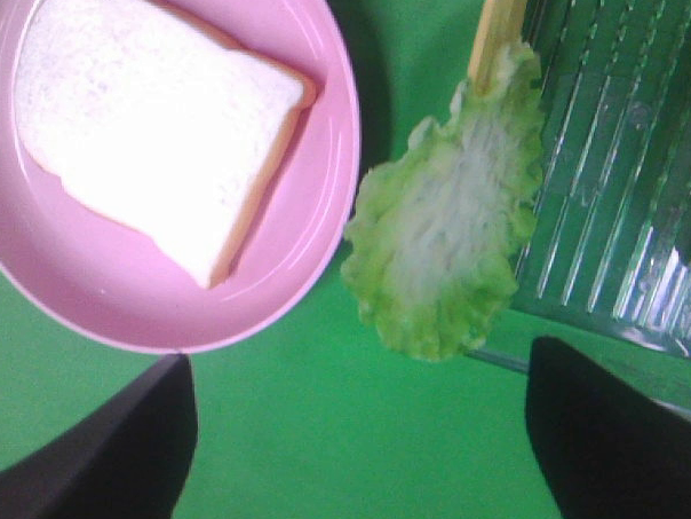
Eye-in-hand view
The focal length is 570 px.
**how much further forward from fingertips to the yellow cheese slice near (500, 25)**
9.5 centimeters or so.

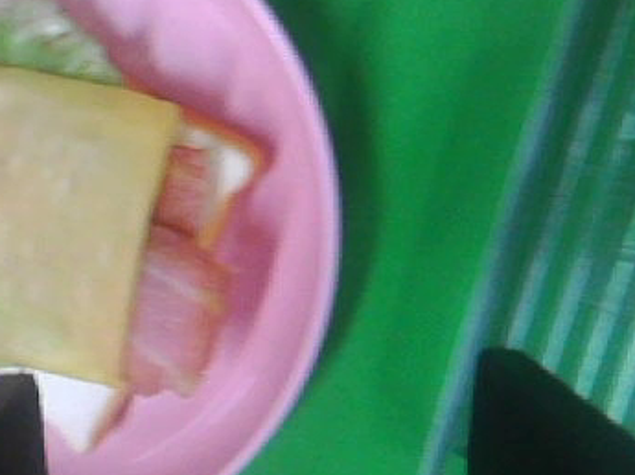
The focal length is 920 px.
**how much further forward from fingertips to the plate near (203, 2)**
17.2 centimeters or so.

